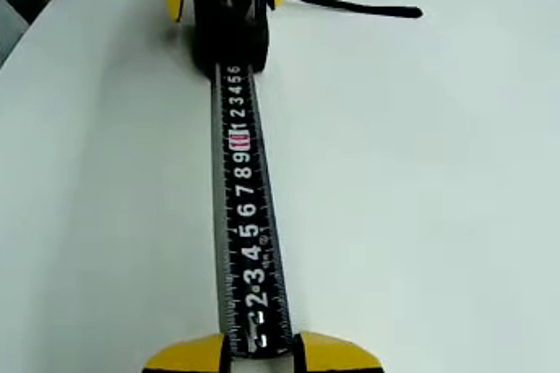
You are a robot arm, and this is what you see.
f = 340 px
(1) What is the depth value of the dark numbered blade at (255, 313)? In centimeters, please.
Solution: 12.3
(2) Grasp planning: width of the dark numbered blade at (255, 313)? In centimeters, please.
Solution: 2.5
